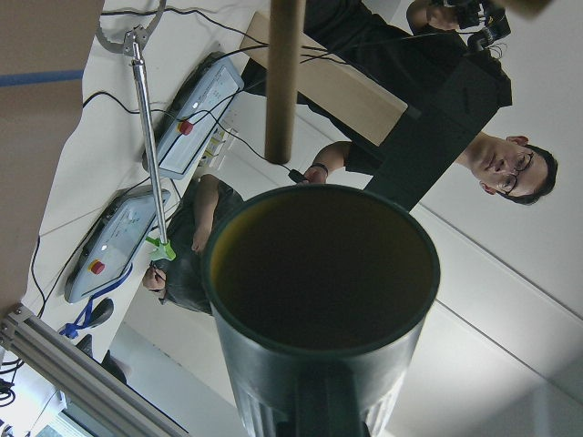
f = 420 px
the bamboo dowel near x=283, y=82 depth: 12.6 centimeters
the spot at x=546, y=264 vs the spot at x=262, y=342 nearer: the spot at x=262, y=342
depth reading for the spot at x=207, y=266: 14.7 centimeters
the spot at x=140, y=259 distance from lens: 130.6 centimeters
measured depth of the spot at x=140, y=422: 57.0 centimeters
